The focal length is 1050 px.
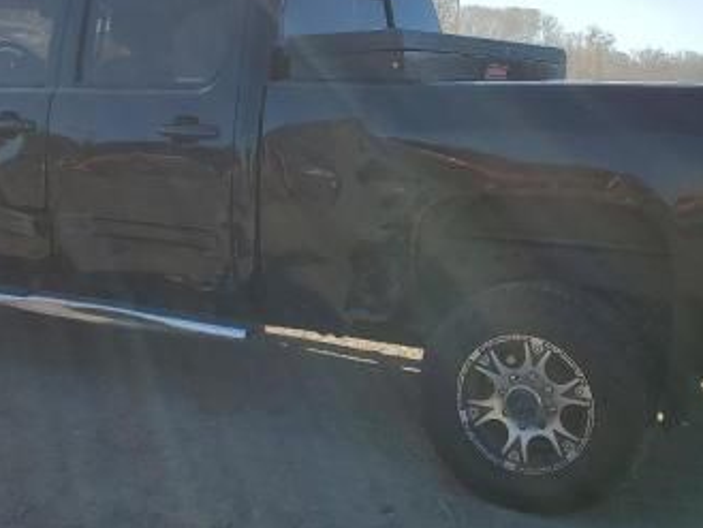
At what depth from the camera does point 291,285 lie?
4.39m

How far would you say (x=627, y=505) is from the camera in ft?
13.3

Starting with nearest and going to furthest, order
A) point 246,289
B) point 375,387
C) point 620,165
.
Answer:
point 620,165 → point 246,289 → point 375,387

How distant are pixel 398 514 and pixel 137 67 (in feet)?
7.73

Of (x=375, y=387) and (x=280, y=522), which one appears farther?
(x=375, y=387)

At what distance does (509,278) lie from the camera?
4.09 meters

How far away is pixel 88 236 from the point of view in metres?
4.84

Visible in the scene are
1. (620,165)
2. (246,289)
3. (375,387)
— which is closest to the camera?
(620,165)

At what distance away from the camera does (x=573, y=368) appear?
3728mm

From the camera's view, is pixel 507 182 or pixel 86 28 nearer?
pixel 507 182

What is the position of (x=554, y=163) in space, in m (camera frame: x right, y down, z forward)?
(0.71, -0.35, 3.72)

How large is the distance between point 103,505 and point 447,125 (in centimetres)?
189

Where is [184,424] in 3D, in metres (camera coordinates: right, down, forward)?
(-0.76, 0.73, 4.77)

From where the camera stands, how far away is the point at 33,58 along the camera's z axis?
201 inches

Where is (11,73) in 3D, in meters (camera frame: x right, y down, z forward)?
(-1.68, -0.94, 5.19)

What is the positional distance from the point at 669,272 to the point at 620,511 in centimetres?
94

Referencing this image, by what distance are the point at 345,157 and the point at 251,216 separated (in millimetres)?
512

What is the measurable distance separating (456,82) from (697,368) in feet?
4.63

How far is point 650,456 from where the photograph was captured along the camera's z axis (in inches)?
183

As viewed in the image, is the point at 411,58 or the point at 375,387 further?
the point at 375,387

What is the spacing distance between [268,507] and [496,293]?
115 centimetres

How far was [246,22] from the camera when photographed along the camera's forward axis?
14.8ft

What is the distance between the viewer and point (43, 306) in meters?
4.93
